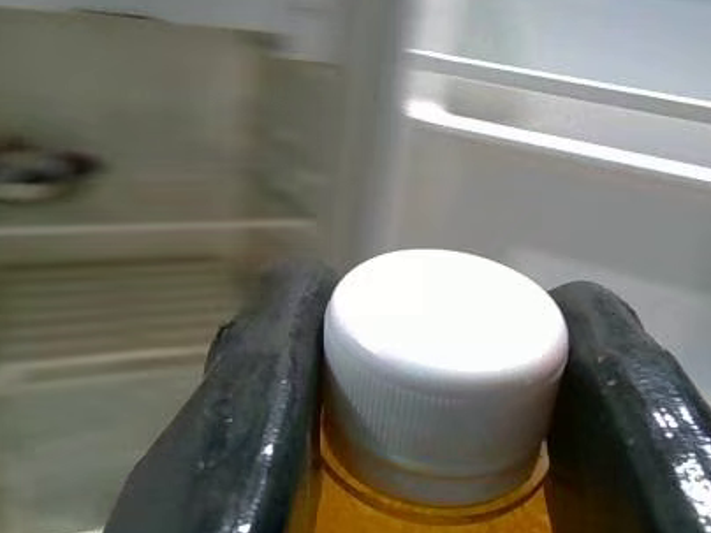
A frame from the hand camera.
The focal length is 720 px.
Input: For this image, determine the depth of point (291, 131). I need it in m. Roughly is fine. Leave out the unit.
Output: 0.88
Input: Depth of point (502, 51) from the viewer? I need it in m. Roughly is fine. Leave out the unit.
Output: 0.57
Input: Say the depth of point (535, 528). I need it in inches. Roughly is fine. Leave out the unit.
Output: 3
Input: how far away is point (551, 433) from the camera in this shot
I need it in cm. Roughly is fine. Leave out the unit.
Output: 8
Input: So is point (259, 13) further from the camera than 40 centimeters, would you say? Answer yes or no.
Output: Yes
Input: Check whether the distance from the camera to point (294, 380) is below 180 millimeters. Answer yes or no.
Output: Yes
